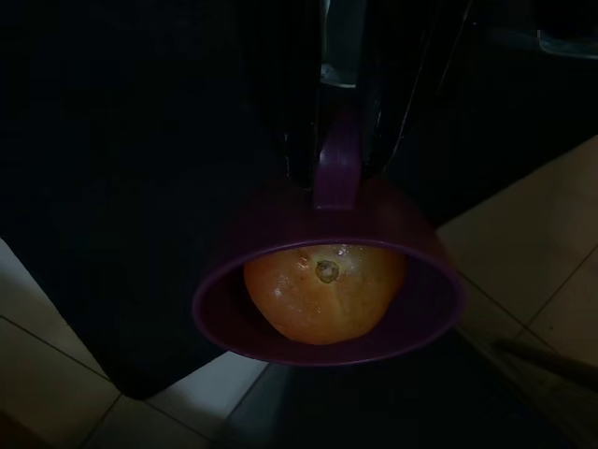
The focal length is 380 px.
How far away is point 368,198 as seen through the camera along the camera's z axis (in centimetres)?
9.6

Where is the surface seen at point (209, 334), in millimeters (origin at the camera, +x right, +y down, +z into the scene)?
(-29, 36, 120)

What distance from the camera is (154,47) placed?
1.403 feet

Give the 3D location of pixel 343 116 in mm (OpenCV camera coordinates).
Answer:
(9, -22, 80)

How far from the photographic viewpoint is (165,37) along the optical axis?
0.424 meters

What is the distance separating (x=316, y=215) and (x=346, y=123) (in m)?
0.022

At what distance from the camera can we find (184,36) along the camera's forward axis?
426 mm

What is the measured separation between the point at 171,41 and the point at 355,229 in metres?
0.426

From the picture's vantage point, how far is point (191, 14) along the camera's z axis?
0.418 metres

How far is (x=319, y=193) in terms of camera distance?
0.087 meters

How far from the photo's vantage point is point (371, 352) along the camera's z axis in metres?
0.134

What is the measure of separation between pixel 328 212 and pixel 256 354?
67mm

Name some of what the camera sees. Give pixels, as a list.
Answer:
- orange [322,291]

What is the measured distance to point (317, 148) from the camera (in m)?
0.080
